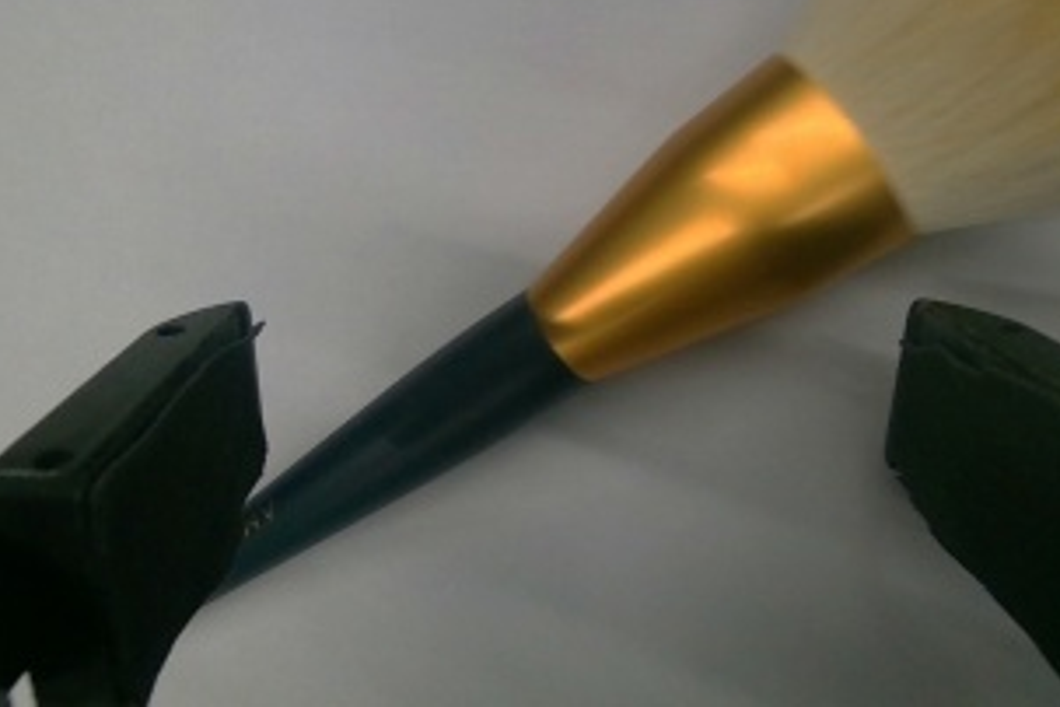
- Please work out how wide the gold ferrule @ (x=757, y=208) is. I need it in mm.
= 26
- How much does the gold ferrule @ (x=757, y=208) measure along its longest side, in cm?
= 4.7
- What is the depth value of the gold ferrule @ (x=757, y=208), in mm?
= 97
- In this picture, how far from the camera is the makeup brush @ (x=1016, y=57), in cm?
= 8.4
